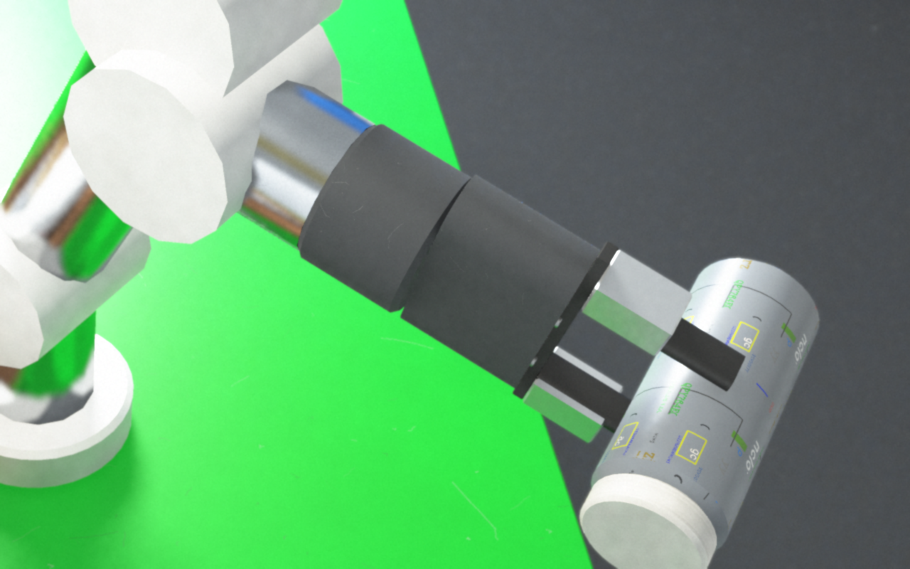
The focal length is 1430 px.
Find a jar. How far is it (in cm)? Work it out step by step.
Position in the image: (699, 427)
Edges: (637, 391), (766, 448)
Size in the image = √((766 - 637)² + (448 - 391)²) = 141 px
Real size ≈ 6.0 cm
Distance from the camera = focal length × real size / size in the image = 1430 × 6.0 / 141 = 60.9 cm
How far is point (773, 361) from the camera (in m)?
0.626
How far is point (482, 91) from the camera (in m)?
2.448
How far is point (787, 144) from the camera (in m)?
2.510
